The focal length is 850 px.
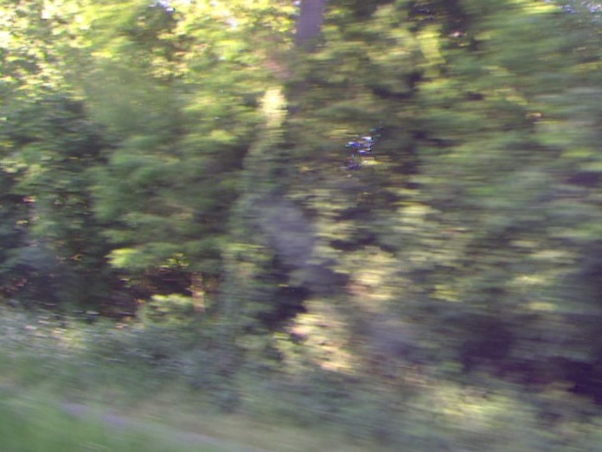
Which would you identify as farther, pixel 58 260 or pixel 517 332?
pixel 58 260

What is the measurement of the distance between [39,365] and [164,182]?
11.7 feet

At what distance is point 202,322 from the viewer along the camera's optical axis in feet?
51.1

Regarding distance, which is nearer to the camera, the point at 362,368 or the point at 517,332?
the point at 517,332

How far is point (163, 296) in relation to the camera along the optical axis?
730 inches

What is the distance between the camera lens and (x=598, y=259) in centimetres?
893

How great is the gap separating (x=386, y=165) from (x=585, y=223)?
6488mm

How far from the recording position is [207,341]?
1593 centimetres

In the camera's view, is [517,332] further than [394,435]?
Yes

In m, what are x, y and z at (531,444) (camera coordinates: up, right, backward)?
(-2.30, 2.51, -9.01)

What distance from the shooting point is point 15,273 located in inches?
746

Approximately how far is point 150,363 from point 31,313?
4.15 meters

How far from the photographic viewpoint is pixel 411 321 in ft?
40.8

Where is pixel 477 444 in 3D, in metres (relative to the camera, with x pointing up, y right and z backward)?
(-2.51, 2.10, -9.92)

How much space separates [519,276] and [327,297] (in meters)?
4.27

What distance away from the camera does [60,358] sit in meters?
15.0

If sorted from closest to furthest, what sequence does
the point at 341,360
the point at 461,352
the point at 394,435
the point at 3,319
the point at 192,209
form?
1. the point at 394,435
2. the point at 461,352
3. the point at 341,360
4. the point at 192,209
5. the point at 3,319

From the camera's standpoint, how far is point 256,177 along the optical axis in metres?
14.4

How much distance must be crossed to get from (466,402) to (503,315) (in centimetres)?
126

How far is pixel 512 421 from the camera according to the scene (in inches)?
388

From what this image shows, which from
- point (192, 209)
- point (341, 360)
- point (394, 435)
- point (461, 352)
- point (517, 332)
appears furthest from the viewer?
point (192, 209)

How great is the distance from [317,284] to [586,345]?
218 inches

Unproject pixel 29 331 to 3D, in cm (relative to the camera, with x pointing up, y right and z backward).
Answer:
(-190, -479, -1679)
